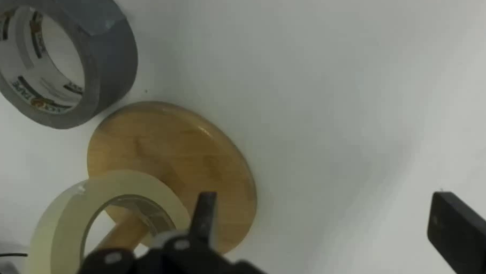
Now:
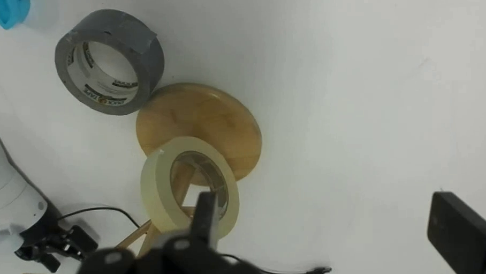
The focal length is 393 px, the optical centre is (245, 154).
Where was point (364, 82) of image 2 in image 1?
[428, 146]
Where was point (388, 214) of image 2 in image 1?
out of view
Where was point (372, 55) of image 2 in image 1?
[449, 104]
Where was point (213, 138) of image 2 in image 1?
[188, 189]
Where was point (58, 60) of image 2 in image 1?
out of view
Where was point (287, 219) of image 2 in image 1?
out of view
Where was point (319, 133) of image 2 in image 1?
[343, 213]
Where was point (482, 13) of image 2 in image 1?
out of view
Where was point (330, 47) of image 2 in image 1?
[384, 82]
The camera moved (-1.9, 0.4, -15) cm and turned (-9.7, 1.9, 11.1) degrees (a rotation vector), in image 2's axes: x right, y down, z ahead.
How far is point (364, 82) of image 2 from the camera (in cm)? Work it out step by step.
Match in image 1: (428, 146)
Lens distortion: small
Corrected for the turn = (428, 146) rotated by (9.7, -1.9, -11.1) degrees = (405, 45)
Shift in x = 405 - 364 = 41 px
Pixels from centre = 405 - 245 = 160 px
Depth = (focal length * move right - pixels from centre * move ahead) / shift = (393 * (-1.9) - 160 * (-15)) / 41 = (-746.7 - (-2400)) / 41 = 1653.3 / 41 = 40.3 cm
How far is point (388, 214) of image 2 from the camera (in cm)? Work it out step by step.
Match in image 1: out of view, so can't triangulate
Depth ~ 52.3 cm
